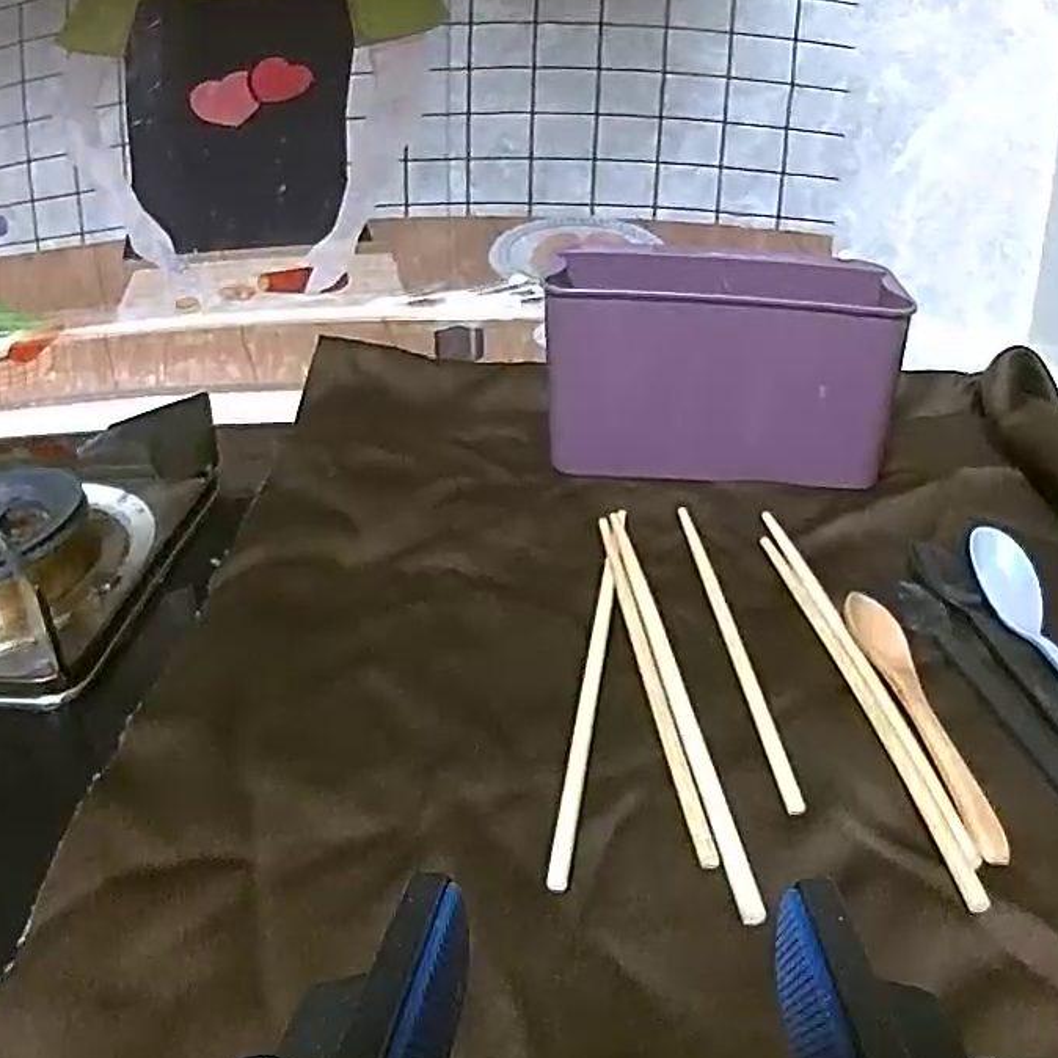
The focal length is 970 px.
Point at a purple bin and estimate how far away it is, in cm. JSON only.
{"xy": [686, 361], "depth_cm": 46.6}
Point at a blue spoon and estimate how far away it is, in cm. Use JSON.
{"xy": [1000, 559], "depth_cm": 42.7}
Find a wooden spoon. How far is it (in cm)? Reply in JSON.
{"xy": [868, 616], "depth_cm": 39.4}
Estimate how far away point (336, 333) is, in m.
0.609
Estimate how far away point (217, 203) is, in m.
0.564
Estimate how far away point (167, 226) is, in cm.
57.0
